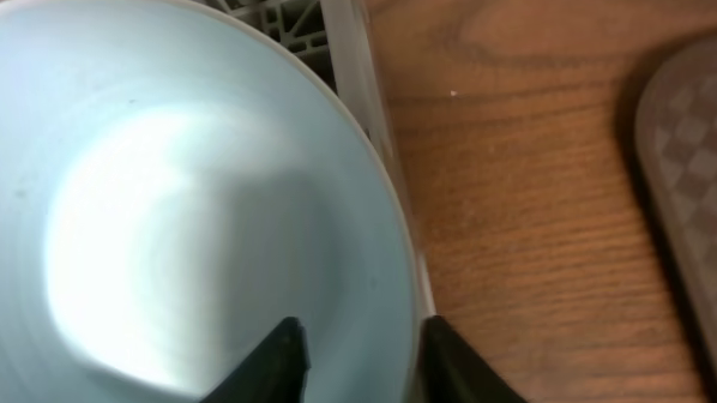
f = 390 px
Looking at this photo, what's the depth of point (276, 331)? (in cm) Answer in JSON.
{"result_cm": 8.4}
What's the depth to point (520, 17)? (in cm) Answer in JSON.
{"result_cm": 21.4}
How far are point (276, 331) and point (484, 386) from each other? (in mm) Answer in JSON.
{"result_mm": 44}
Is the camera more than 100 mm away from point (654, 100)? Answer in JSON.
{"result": true}
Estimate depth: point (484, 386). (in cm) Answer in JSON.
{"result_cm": 6.3}
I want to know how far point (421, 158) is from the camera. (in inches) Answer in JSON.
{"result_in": 8.2}
